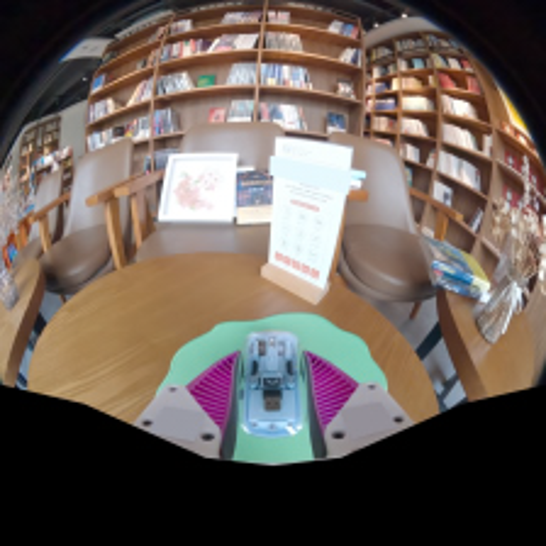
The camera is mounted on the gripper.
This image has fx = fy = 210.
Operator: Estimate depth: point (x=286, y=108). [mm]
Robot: Close to 1315 mm.
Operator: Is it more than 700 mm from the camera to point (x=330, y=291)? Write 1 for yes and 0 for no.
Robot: 0
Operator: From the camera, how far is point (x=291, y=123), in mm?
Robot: Roughly 1393 mm.
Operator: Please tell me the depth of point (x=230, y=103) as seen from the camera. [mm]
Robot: It's 1434 mm away.
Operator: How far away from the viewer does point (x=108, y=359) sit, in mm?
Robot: Looks like 191 mm.
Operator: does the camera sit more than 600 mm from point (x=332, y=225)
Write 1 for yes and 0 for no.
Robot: 0
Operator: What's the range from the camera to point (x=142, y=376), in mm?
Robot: Around 188 mm.
